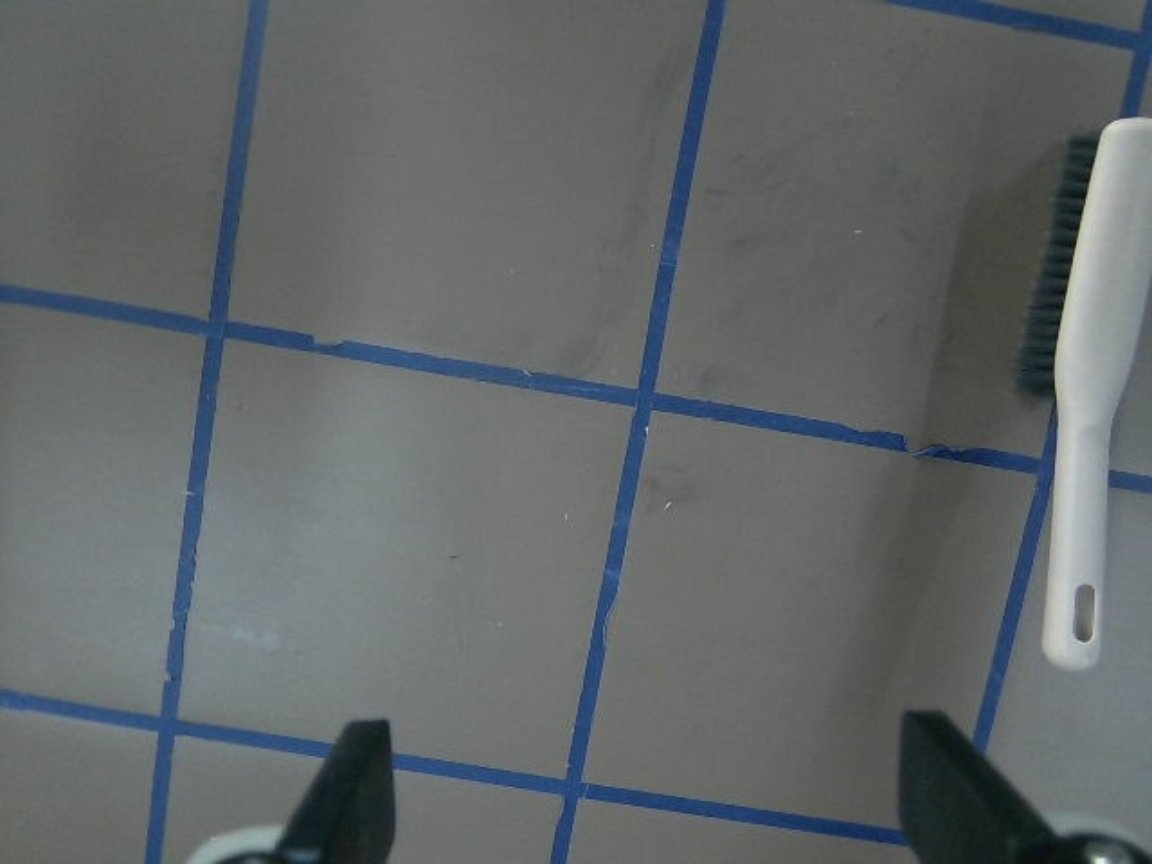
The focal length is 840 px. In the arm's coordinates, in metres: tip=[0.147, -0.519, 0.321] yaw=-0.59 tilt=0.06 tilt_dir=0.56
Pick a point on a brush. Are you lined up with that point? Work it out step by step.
Brush: pixel (1091, 380)
Going straight down, the gripper lands at: (593, 506)
Offset right in the image ≈ 0.249 m
Offset up in the image ≈ 0.067 m
Image right, in the arm's axes = (cos(yaw), sin(yaw)) = (cos(-0.59), sin(-0.59)) = (0.831, -0.556)
Image up, in the arm's axes = (-sin(yaw), cos(yaw)) = (0.556, 0.831)
Move = offset right × image right + offset up × image up = 0.249 × (0.831, -0.556) + 0.067 × (0.556, 0.831) = (0.244, -0.083) m
Goal = tip + move = (0.147, -0.519) + (0.244, -0.083) = (0.391, -0.602) m
Distance to move = √(0.244² + (-0.083)²) = 0.258 m
Lined up (within 0.02 m)? 0.258 ≥ 0.02, so no
